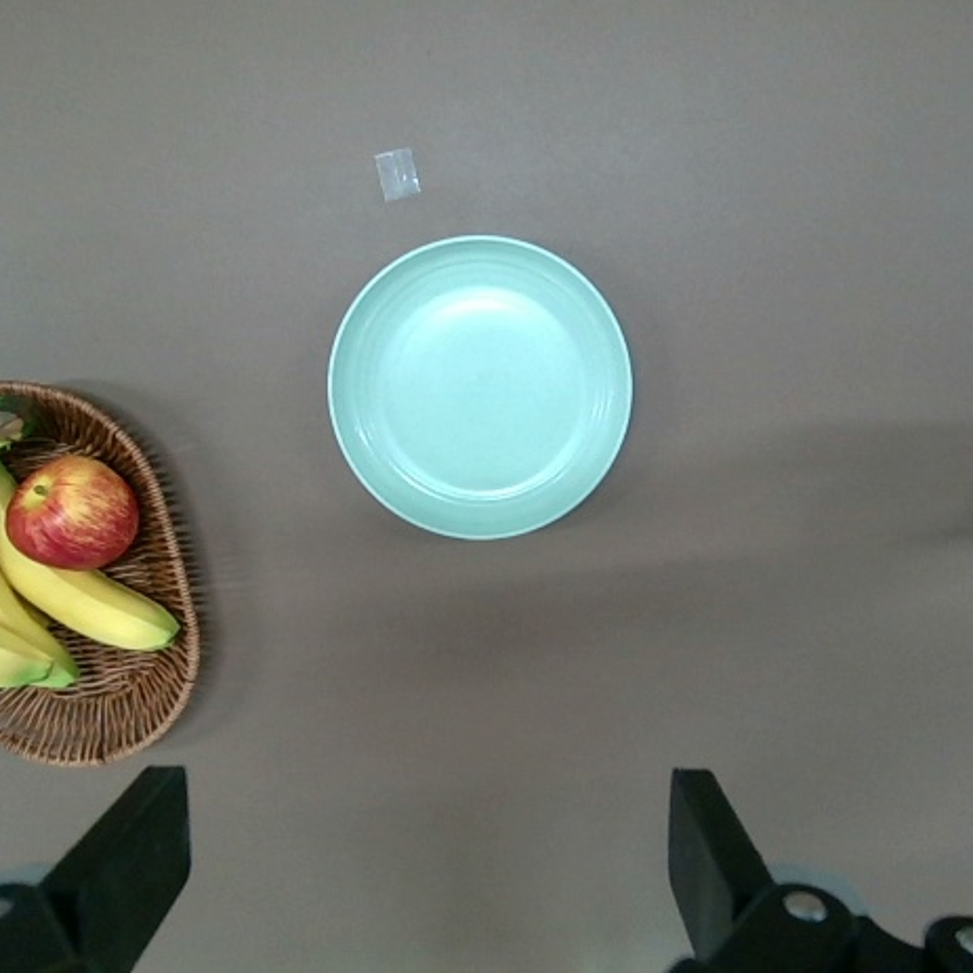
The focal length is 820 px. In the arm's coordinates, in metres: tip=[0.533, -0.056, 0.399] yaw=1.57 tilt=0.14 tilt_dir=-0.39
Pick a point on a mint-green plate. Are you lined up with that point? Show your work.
Mint-green plate: at (480, 373)
Where the gripper would land: (499, 440)
Offset right in the picture ~ -0.013 m
Offset up in the picture ~ 0.046 m
Picture right, in the arm's axes = (cos(yaw), sin(yaw)) = (cos(1.57), sin(1.57)) = (0.001, 1.000)
Picture up, in the arm's axes = (-sin(yaw), cos(yaw)) = (-1.000, 0.001)
Move = offset right * picture right + offset up * picture up = -0.013 * (0.001, 1.000) + 0.046 * (-1.000, 0.001) = (-0.046, -0.013) m
Goal = tip + move = (0.533, -0.056) + (-0.046, -0.013) = (0.487, -0.069) m
Distance to move = sqrt((-0.046)**2 + (-0.013)**2) = 0.048 m
Lined up (within 0.02 m)? 0.048 >= 0.02, so no
